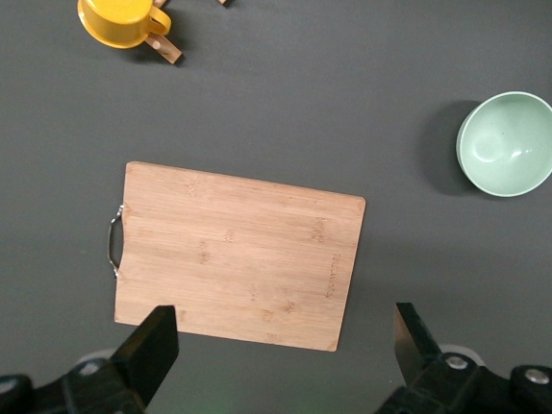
Operator: Tell me how wide the wooden cutting board is.
[A] 20.6 cm
[B] 8.3 cm
[C] 13.1 cm
[D] 32.4 cm
Robot: [D] 32.4 cm
